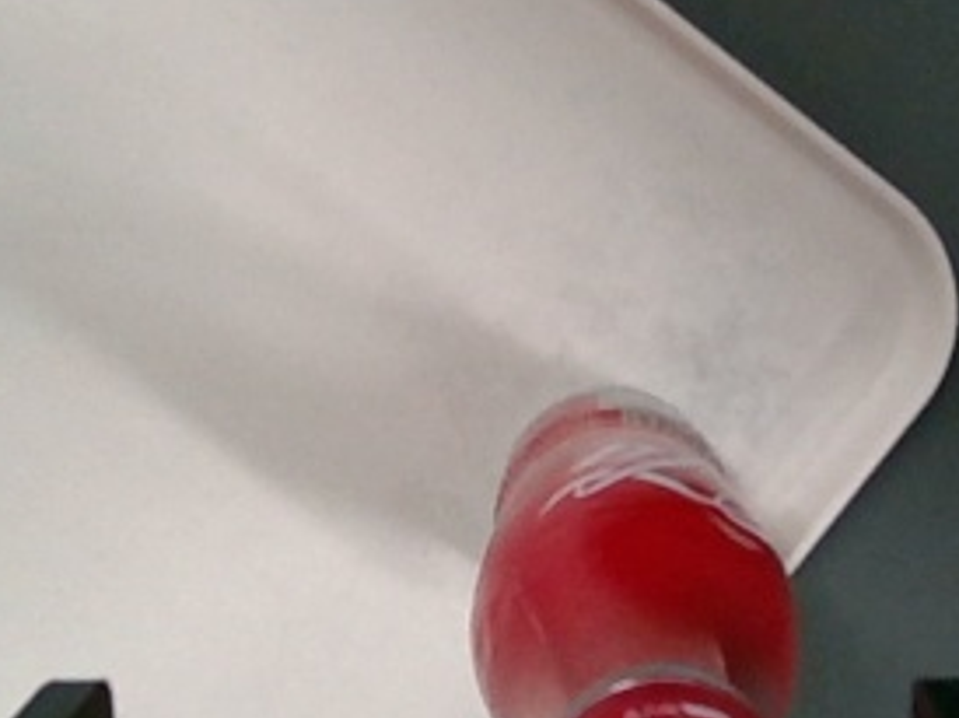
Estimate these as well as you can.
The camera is 12.7 in above the table.
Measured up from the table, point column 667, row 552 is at 5.2 in.
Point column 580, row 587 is 5.3 in above the table.
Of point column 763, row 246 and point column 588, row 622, point column 763, row 246 is lower.
